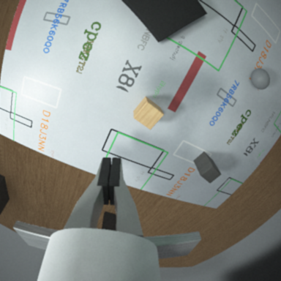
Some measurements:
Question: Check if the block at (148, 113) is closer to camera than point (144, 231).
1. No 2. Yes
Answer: 2.

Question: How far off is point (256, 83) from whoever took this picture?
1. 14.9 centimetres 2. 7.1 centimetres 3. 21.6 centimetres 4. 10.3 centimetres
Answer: 3.

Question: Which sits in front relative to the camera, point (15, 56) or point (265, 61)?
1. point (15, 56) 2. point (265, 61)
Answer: 1.

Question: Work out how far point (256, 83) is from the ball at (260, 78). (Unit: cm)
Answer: 1.3 centimetres

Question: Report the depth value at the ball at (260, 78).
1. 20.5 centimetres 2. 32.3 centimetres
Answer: 1.

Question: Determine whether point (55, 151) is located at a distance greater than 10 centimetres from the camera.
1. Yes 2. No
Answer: 1.

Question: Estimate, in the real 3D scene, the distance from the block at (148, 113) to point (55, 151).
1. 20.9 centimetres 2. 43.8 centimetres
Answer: 1.

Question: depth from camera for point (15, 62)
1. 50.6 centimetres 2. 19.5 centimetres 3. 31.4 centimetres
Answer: 2.

